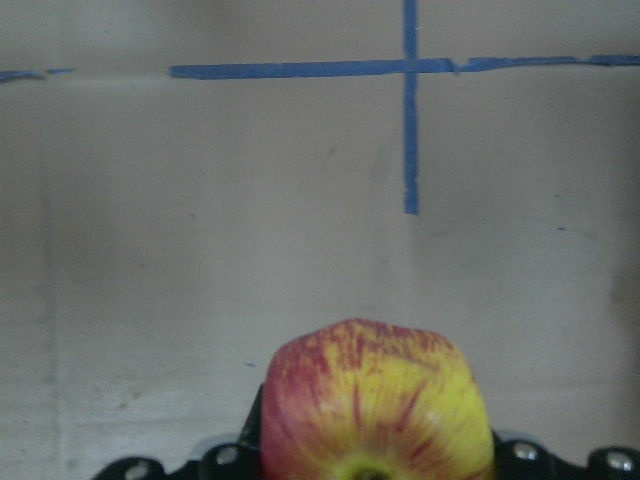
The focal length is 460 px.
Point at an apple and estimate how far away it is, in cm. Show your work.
Location: (370, 400)
Opposite edges: (262, 399), (482, 399)
Apparent span = 482 - 262 = 220 px
Real span ≈ 5.6 cm
Distance from the camera = focal length · real span / apparent span = 460 · 5.6 / 220 = 11.7 cm
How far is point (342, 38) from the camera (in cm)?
31.7
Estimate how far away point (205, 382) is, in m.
0.322
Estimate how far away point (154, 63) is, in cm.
31.2
